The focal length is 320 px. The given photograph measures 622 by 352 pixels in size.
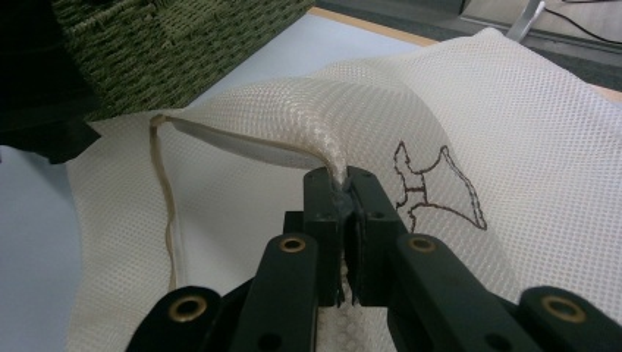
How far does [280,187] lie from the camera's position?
0.902ft

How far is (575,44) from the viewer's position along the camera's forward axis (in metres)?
1.329

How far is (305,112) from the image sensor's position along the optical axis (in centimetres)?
14.3

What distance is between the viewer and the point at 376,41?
400mm

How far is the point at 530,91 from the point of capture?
307 millimetres

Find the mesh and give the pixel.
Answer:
[323, 125]

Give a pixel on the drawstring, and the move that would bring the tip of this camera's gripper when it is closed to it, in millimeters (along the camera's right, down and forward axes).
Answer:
(167, 204), offset (-135, 19, 170)

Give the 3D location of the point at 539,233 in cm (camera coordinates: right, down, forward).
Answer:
(17.2, 4.4, 23.7)

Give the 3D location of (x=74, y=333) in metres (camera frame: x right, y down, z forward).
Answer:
(-0.175, 0.117, 0.235)

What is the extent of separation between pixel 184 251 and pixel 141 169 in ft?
0.321

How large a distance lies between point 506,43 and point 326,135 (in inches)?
12.82

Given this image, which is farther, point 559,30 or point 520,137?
point 559,30

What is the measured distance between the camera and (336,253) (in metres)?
0.080

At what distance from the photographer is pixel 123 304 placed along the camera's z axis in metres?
0.236

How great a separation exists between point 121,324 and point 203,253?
73 millimetres

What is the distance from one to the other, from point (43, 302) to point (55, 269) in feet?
0.090

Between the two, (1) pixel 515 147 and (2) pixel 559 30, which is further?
(2) pixel 559 30

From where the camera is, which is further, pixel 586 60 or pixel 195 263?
pixel 586 60

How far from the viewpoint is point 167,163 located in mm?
303
